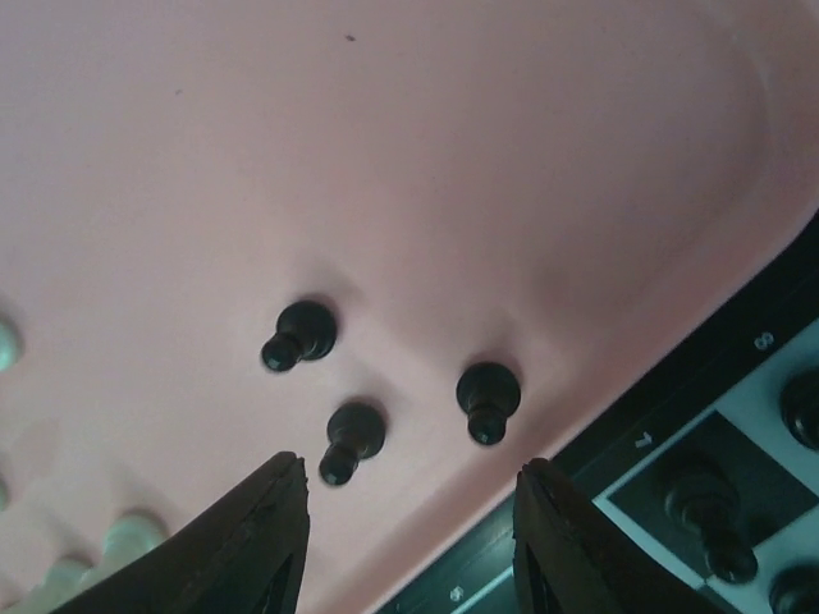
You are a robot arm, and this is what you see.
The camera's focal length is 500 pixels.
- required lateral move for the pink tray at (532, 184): Right
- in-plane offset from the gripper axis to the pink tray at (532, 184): 26 mm right, 48 mm up
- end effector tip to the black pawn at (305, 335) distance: 46 mm
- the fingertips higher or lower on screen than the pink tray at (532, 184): Lower
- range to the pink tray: 112 mm
